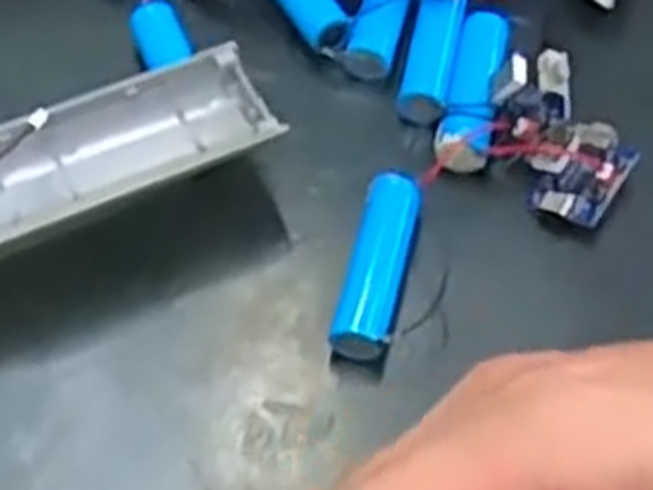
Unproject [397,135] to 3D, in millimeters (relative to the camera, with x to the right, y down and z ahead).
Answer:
(20, -32, 370)

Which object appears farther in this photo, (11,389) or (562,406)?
(11,389)

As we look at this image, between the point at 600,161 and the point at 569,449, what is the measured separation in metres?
0.133

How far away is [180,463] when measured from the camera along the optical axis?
31.8 cm

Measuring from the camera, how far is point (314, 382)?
0.326 m

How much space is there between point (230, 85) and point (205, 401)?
0.086m

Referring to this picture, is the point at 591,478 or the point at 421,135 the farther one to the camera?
the point at 421,135

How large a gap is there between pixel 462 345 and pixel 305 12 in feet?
0.369

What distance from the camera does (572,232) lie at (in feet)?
1.151

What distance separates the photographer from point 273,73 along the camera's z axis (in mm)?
381

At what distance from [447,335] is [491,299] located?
0.016 meters

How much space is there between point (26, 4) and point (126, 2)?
0.113 feet

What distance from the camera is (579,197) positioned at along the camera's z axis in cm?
35.1

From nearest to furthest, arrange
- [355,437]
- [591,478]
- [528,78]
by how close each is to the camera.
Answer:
[591,478], [355,437], [528,78]

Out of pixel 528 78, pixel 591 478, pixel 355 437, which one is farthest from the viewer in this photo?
pixel 528 78

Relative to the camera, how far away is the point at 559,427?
0.241 meters

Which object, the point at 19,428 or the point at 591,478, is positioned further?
the point at 19,428

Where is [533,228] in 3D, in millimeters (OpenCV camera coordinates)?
(56, -5, 353)

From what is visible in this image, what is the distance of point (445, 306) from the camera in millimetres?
343

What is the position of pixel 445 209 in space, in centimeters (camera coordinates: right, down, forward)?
(3.3, -1.0, 35.5)

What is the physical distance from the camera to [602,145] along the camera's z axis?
14.10 inches

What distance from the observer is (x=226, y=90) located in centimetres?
34.9

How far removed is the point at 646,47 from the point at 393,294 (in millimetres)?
125
